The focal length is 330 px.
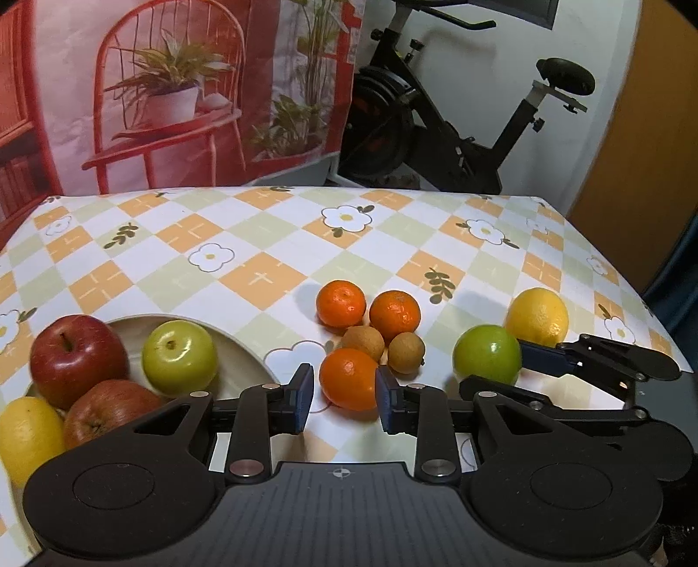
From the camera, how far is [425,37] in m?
1.080

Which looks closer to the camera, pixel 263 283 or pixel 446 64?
pixel 263 283

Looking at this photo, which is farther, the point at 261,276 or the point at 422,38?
the point at 422,38

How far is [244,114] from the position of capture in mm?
796

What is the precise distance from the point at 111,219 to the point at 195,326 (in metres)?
0.254

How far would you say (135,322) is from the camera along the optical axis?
0.191 meters

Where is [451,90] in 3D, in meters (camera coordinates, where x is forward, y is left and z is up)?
(1.165, -0.479, 0.890)

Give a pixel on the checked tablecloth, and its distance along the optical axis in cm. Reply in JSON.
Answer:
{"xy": [261, 244], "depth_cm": 30.9}

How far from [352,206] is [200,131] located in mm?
587

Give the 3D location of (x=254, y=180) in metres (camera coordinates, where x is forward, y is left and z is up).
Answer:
(0.980, 0.280, 0.367)

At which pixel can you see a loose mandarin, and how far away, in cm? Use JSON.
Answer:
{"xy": [346, 384], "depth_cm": 18.4}

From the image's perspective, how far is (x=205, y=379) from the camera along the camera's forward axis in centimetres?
17.1

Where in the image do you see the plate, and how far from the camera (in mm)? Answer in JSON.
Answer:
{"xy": [242, 352], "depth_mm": 190}

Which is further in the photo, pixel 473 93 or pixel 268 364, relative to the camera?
pixel 473 93

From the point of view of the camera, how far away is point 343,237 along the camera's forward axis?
1.101 feet

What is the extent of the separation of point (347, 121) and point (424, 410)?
1.375m

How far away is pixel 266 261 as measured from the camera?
29.2cm

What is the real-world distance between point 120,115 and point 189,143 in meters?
0.218

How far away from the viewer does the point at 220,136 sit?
0.773 meters

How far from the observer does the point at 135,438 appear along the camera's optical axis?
62 mm
